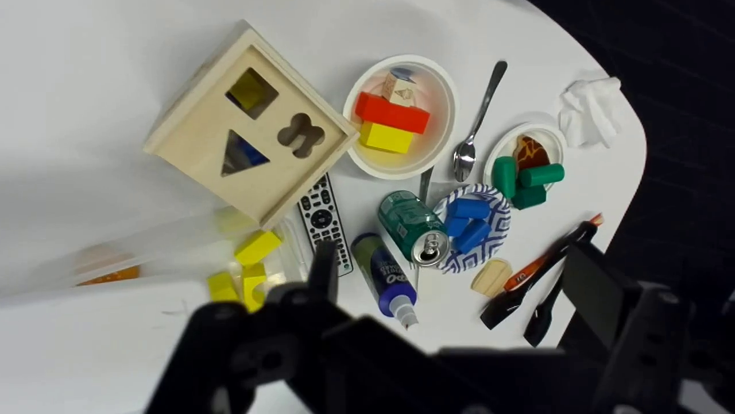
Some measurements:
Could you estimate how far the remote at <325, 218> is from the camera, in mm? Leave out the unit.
579
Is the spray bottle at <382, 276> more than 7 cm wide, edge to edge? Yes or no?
No
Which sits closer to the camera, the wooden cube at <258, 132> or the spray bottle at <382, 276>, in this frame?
wooden cube
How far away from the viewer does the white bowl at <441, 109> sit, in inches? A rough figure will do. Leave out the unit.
21
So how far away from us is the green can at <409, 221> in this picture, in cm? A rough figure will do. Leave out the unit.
54
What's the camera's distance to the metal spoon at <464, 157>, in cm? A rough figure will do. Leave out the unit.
60
